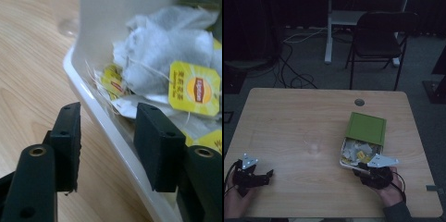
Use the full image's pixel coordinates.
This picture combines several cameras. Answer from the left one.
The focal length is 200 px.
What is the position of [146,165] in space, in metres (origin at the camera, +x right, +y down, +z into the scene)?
(0.015, 0.023, 0.088)

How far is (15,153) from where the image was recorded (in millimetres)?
159

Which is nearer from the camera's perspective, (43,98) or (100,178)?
(100,178)

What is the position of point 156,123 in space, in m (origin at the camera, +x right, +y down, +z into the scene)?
(0.018, 0.005, 0.083)

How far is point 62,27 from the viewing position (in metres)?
0.240

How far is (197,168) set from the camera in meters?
0.064

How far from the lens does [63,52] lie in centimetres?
23.2

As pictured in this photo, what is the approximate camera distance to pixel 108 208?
0.139 meters

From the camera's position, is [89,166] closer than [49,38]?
Yes

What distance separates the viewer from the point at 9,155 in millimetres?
157

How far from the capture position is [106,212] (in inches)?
5.42

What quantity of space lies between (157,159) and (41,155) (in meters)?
0.042

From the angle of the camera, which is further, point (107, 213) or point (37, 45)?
point (37, 45)

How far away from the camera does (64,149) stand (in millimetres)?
72

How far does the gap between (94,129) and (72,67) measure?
61mm

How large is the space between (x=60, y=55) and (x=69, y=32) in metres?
0.036

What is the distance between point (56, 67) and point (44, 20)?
9.8 centimetres
